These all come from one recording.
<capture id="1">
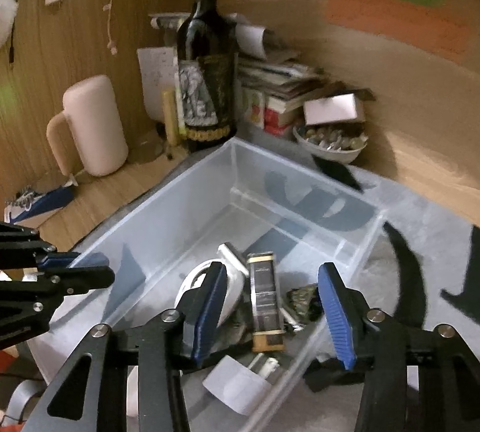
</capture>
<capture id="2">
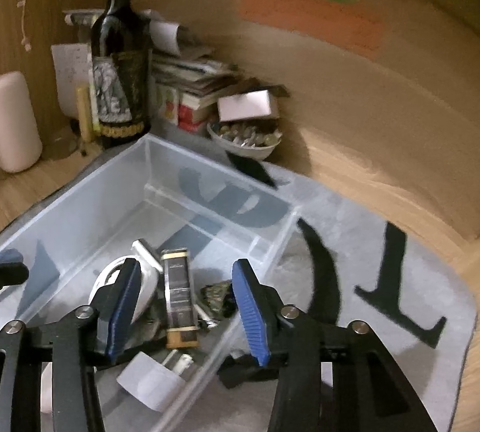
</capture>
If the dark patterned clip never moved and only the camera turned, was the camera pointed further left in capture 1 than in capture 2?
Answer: yes
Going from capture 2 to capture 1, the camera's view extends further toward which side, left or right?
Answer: left
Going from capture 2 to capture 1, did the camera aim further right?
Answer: no
